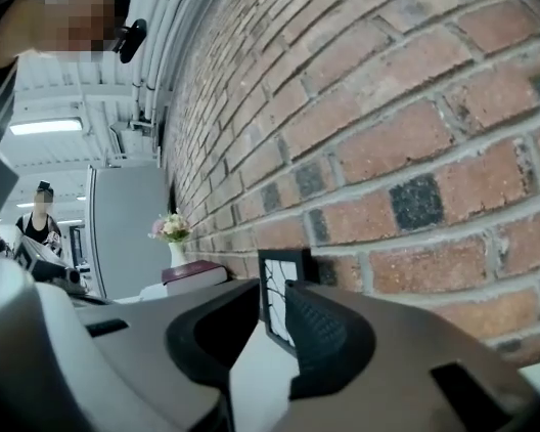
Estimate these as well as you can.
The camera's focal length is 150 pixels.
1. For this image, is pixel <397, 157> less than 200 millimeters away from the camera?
Yes.
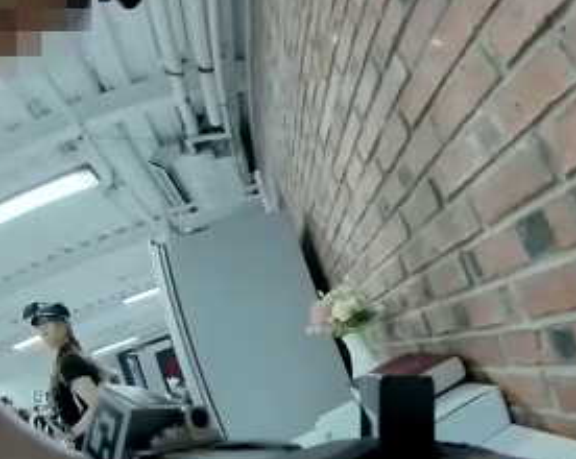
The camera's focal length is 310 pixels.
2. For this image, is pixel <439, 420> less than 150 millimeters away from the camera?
No.
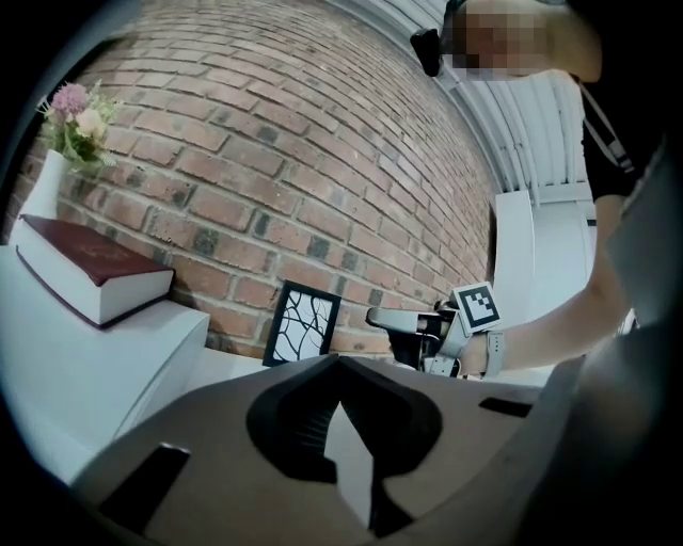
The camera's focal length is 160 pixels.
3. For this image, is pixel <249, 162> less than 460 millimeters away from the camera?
Yes.
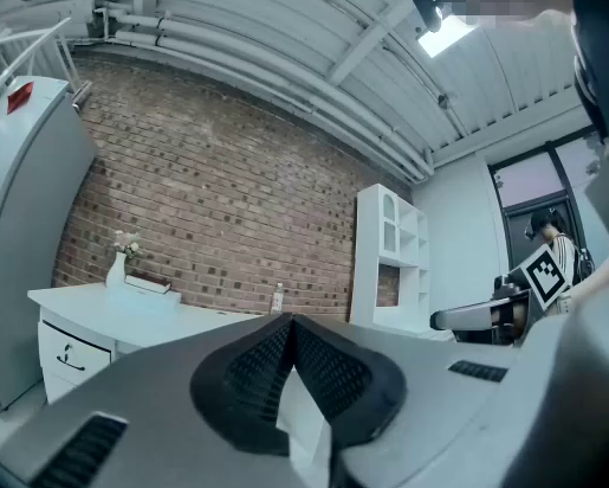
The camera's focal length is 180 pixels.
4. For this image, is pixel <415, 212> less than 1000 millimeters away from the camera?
No.
